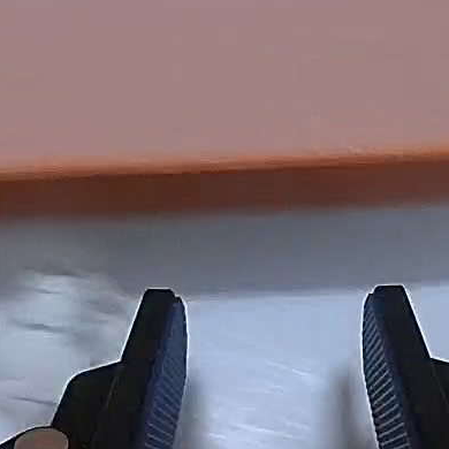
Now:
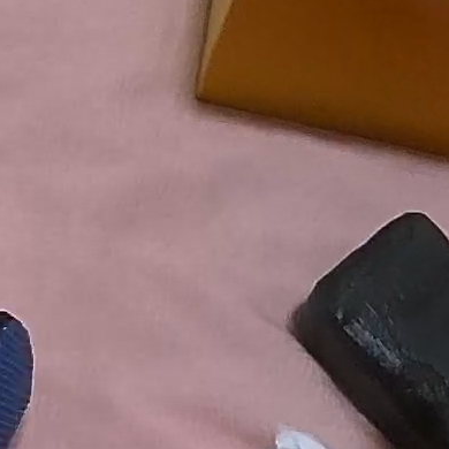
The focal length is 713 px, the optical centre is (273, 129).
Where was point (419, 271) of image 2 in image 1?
out of view
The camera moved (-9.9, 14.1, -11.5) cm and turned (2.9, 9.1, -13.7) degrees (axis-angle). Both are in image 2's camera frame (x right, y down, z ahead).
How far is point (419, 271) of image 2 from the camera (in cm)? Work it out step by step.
In image 1: out of view, so can't triangulate
Estimated depth ≈ 16.6 cm
